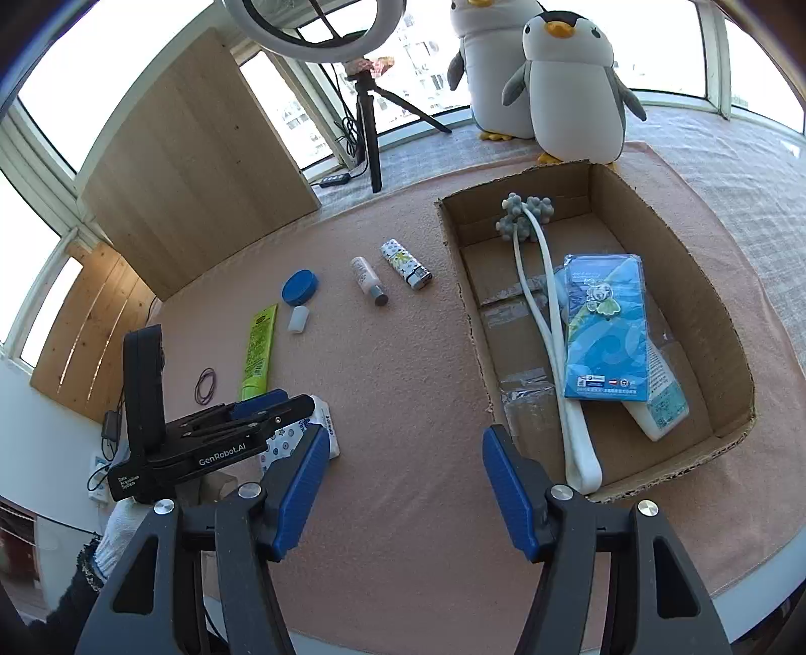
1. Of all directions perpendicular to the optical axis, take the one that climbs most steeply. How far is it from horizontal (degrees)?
40
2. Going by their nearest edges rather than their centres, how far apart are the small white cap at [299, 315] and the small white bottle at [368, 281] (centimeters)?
6.9
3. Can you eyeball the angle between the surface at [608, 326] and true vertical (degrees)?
80
